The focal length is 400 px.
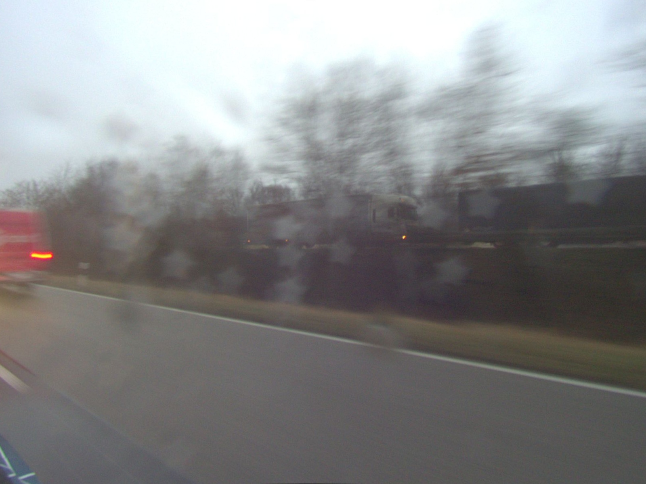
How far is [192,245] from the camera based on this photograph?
17.4 meters

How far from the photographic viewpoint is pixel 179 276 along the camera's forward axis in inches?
713

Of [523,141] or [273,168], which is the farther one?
[273,168]

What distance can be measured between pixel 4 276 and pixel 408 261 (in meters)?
10.7

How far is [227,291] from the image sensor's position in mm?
14975

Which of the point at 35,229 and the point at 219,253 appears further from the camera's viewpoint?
the point at 219,253

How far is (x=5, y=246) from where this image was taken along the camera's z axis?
10.2m

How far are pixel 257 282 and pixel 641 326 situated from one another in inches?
428

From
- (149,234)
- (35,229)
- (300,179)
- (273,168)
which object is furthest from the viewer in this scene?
(149,234)

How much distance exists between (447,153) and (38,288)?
13256 millimetres

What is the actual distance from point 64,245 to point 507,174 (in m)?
12.7

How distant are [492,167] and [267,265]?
25.8 feet

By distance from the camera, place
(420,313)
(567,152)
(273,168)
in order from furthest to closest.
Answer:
(273,168) > (420,313) > (567,152)

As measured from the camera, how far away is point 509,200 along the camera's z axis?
10.3m

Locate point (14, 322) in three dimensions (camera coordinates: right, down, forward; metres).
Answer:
(-7.97, 2.04, 10.24)

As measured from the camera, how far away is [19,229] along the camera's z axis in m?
10.5

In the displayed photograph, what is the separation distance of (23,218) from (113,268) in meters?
11.8

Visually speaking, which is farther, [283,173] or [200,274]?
[283,173]

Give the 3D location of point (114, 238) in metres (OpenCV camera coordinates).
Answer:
(-12.31, -0.17, 23.53)

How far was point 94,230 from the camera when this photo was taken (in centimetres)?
2576

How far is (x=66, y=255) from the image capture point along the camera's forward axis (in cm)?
1135

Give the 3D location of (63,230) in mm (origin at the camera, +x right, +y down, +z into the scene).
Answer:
(-7401, -308, 11307)

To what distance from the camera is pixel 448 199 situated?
13.0 metres
